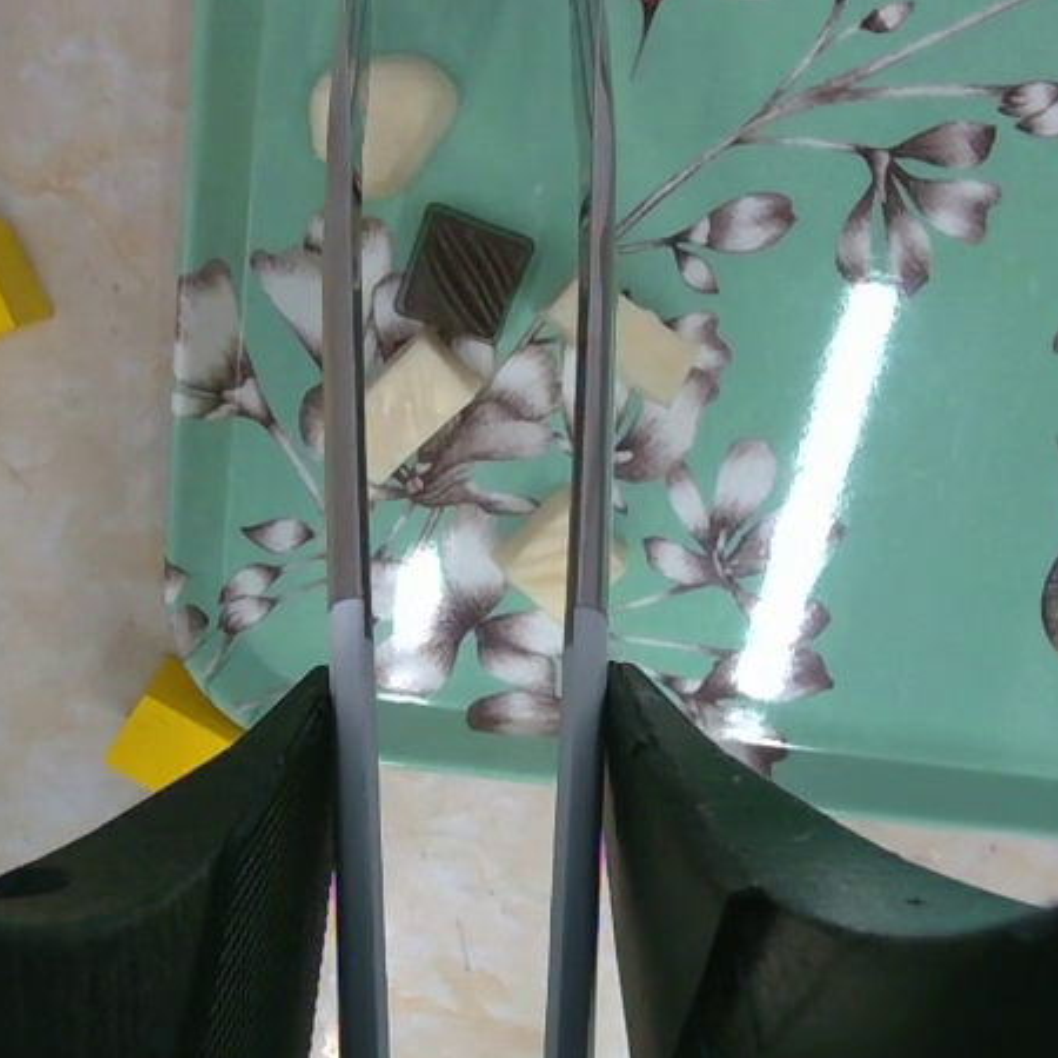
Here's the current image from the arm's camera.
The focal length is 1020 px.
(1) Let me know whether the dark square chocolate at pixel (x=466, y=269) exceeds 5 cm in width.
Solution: No
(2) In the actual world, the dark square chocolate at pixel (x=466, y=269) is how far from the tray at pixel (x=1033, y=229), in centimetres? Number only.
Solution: 13.8
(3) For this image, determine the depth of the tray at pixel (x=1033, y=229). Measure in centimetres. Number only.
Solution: 24.2
